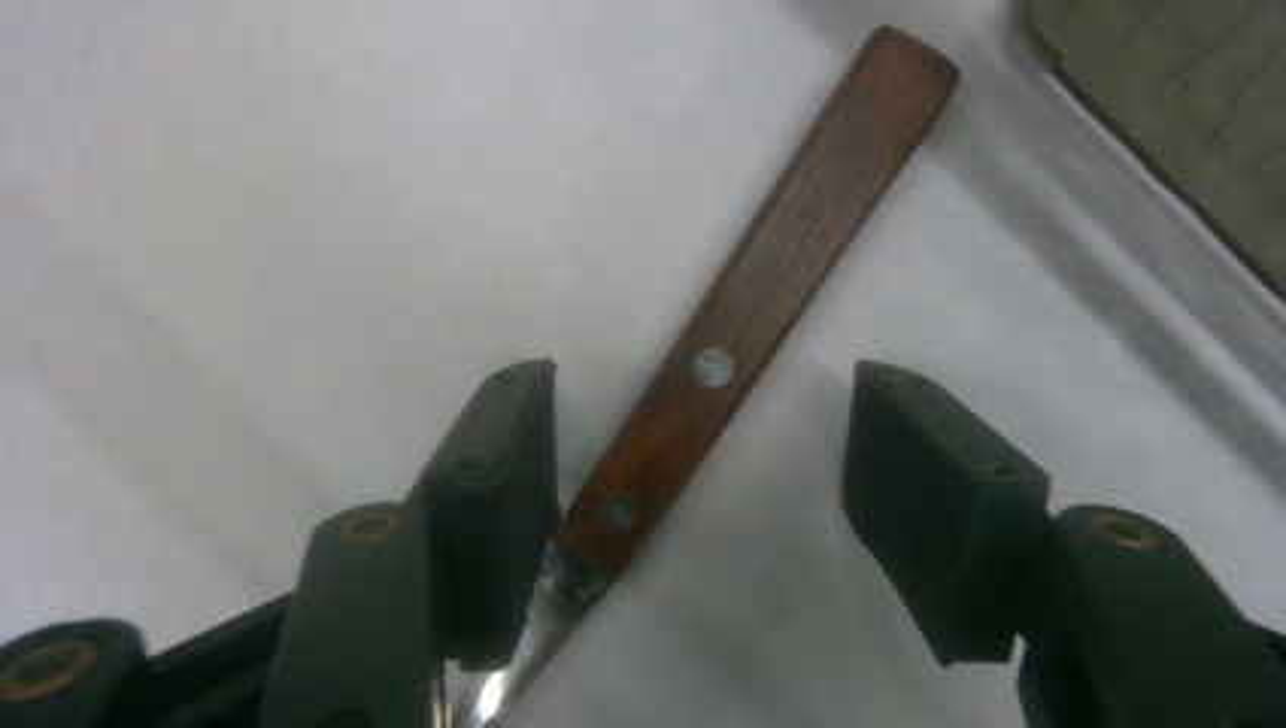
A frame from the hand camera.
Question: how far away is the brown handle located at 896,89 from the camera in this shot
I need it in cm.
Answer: Depth: 10.2 centimeters.

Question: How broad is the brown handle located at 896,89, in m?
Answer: About 0.014 meters across.

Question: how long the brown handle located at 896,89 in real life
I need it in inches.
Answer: Roughly 3.8 inches at its longest.

